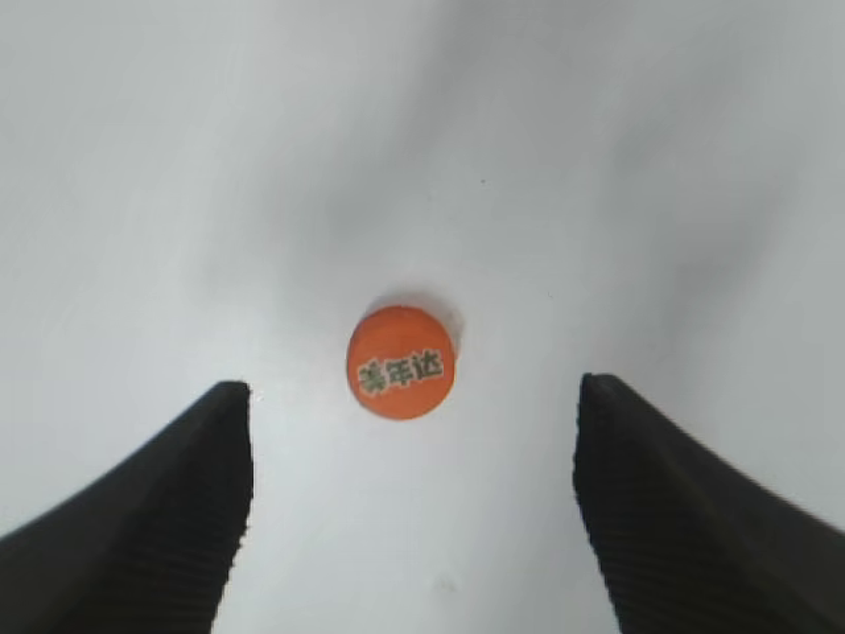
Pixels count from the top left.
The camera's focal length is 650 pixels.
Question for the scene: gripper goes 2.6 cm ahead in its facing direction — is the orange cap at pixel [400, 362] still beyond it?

yes

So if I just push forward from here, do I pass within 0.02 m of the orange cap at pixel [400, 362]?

yes

